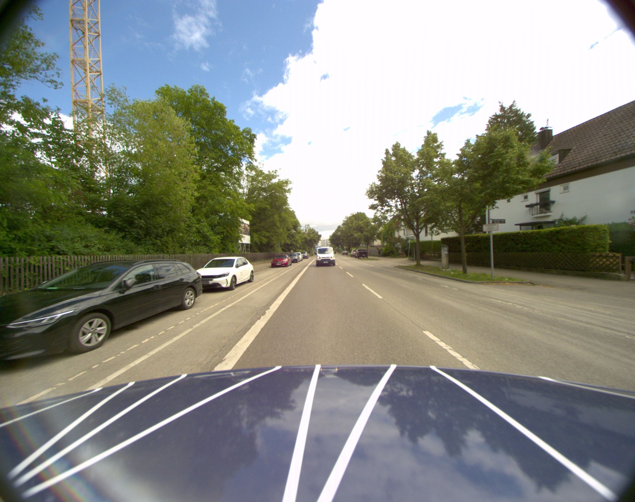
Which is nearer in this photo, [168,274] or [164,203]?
[168,274]

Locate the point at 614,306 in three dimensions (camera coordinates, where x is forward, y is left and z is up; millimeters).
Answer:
(6202, -8234, -1455)

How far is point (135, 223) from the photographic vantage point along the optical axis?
36.2 ft

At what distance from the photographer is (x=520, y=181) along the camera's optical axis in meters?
9.06

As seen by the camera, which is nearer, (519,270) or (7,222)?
(7,222)

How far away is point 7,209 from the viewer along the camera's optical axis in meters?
8.10

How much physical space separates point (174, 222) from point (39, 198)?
19.8 feet

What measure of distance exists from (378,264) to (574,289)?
55.1 feet

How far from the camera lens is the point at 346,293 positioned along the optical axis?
8.50m

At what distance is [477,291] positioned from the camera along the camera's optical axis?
8.39 metres

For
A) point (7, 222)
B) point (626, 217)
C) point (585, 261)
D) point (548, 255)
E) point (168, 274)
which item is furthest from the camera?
point (626, 217)

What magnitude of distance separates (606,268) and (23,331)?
16.9 m

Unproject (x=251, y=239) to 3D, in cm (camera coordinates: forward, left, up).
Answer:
(3231, 969, 207)

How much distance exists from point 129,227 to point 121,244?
1.14 metres

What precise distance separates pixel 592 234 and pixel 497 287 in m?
4.90

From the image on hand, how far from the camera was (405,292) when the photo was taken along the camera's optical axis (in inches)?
334

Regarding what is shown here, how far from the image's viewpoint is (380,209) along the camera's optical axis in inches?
689

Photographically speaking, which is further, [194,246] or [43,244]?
[194,246]

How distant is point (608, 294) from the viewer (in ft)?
24.4

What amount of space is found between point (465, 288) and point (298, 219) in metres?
53.8

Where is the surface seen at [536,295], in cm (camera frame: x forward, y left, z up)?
(768, -750, -146)

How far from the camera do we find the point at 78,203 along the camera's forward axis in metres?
11.1

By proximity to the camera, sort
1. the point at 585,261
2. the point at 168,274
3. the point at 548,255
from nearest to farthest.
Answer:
the point at 168,274 → the point at 585,261 → the point at 548,255
